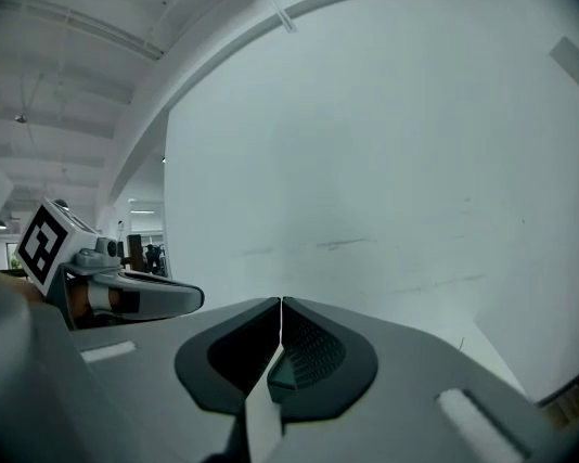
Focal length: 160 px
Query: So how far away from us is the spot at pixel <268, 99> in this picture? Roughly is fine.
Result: roughly 52 cm
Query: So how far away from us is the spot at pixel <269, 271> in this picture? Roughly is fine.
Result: roughly 57 cm
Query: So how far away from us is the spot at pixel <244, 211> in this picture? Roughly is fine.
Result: roughly 60 cm
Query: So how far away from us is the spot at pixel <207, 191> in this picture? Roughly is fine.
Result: roughly 69 cm
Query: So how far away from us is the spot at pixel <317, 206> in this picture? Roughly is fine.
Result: roughly 48 cm
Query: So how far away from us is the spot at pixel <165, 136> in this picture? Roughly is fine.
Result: roughly 120 cm
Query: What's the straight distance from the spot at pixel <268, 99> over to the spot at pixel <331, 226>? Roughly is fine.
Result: roughly 54 cm
